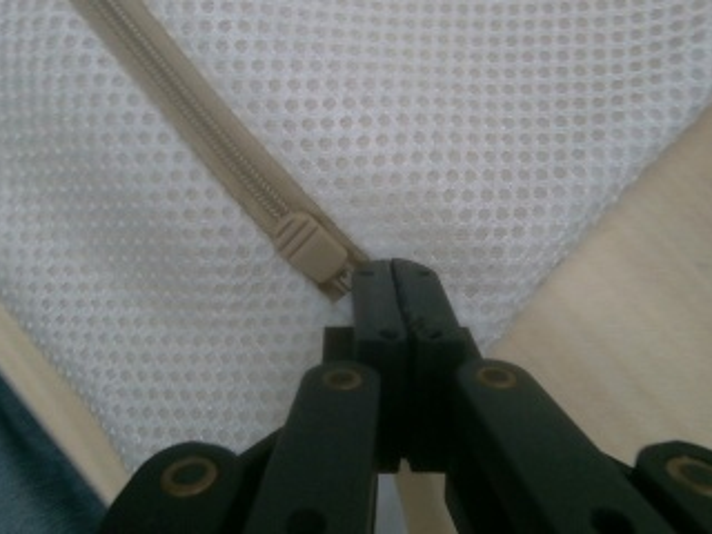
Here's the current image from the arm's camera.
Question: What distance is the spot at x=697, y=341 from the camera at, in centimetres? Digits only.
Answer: 11.5

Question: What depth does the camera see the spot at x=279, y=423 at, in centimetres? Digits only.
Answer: 10.0

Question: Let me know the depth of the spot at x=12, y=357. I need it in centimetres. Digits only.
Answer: 12.6

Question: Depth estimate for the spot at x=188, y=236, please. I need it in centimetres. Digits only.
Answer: 11.8

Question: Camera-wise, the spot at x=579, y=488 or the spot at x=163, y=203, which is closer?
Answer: spot at x=579, y=488

